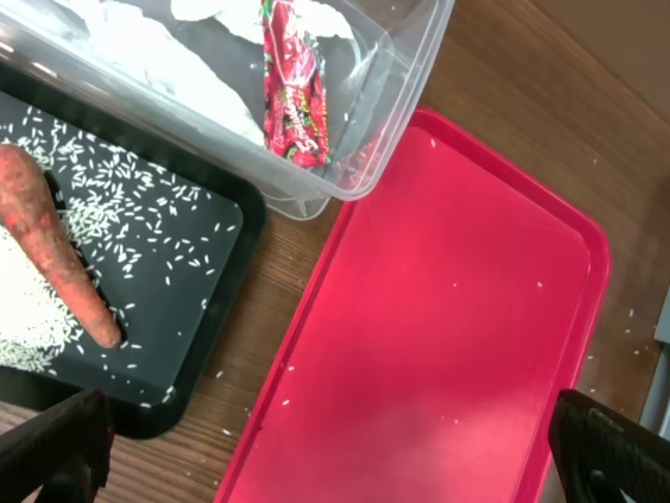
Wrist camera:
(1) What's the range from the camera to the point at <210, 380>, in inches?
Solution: 13.6 in.
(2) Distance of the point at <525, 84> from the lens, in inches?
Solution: 18.3 in.
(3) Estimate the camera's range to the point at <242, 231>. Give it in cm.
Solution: 35.2 cm.
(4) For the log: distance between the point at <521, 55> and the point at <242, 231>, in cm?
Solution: 34.3 cm.
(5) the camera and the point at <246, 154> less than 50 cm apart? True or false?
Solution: True.
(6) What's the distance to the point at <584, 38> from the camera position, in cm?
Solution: 48.8 cm.
